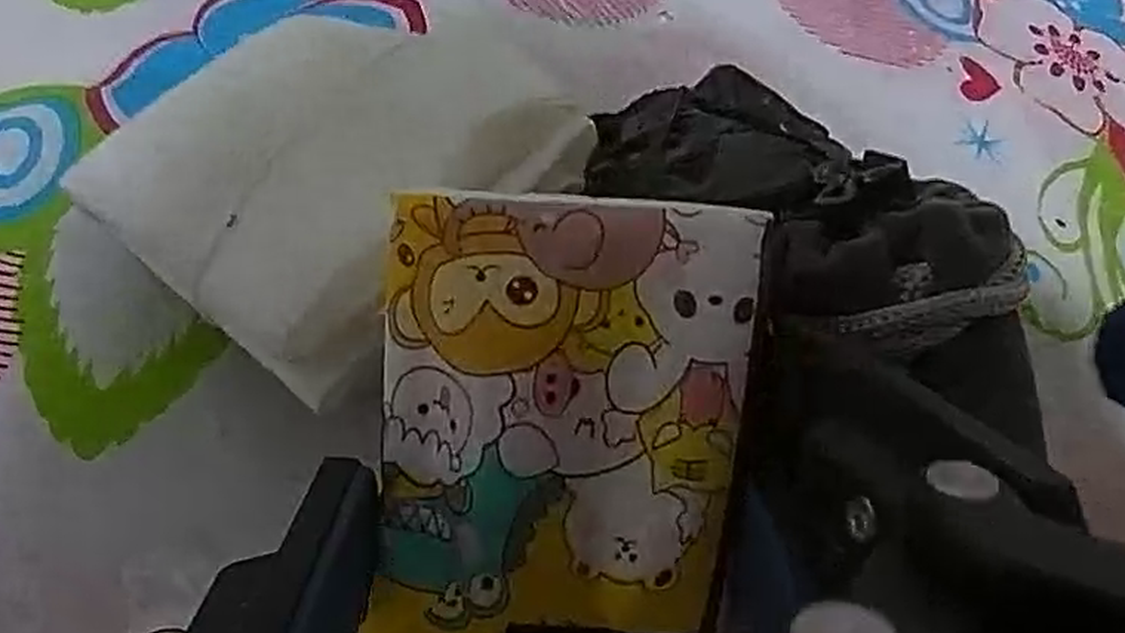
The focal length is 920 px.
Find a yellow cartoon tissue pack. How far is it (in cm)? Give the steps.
Position in the image: (566, 346)
Edges: (382, 453), (731, 478)
Apparent size = sqrt((731 - 382)**2 + (478 - 453)**2) = 350 px
Physical size ~ 4.3 cm
Depth = focal length * physical size / apparent size = 920 * 4.3 / 350 = 11.3 cm
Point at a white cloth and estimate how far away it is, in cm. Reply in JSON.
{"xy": [254, 184], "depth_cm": 16.3}
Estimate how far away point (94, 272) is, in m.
0.174
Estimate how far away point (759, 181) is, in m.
0.146
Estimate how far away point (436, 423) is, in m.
0.111
